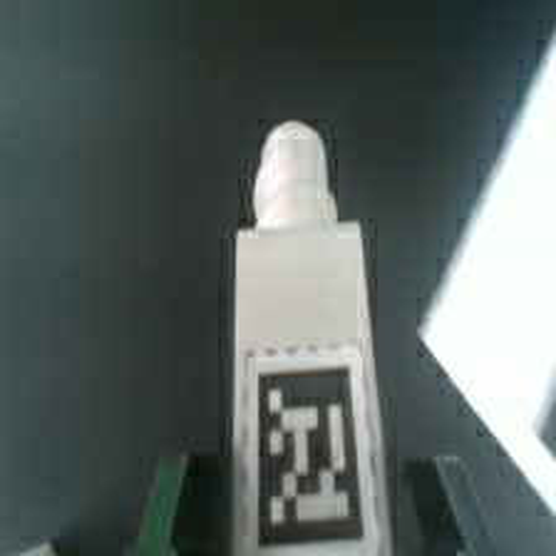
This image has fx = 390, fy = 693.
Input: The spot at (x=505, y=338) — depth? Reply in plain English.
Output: The z-distance from the camera to the spot at (x=505, y=338) is 18.3 cm.
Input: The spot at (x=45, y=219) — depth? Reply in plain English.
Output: The z-distance from the camera to the spot at (x=45, y=219) is 20.0 cm.
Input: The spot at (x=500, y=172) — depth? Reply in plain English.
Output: The z-distance from the camera to the spot at (x=500, y=172) is 19.4 cm.
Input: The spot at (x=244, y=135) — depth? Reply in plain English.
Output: The z-distance from the camera to the spot at (x=244, y=135) is 20.2 cm.
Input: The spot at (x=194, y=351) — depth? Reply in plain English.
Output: The z-distance from the camera to the spot at (x=194, y=351) is 18.8 cm.
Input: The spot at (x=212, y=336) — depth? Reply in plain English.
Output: The z-distance from the camera to the spot at (x=212, y=336) is 18.8 cm.
